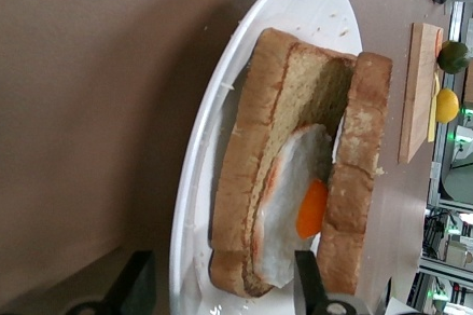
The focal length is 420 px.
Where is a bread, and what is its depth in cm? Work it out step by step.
Position in the image: (297, 81)
Edge pixels: (229, 290), (311, 45)
Apparent span = sqrt((311 - 229)**2 + (290 - 45)**2) = 258 px
True span ~ 11.9 cm
Distance from the camera = focal length * true span / apparent span = 420 * 11.9 / 258 = 19.4 cm
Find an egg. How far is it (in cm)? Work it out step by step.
Position in the image: (301, 167)
Edge pixels: (268, 283), (317, 124)
Apparent span = sqrt((317 - 268)**2 + (283 - 124)**2) = 166 px
True span ~ 8.3 cm
Distance from the camera = focal length * true span / apparent span = 420 * 8.3 / 166 = 21.0 cm
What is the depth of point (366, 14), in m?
0.429
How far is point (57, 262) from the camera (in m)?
0.135
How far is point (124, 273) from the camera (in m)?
0.139
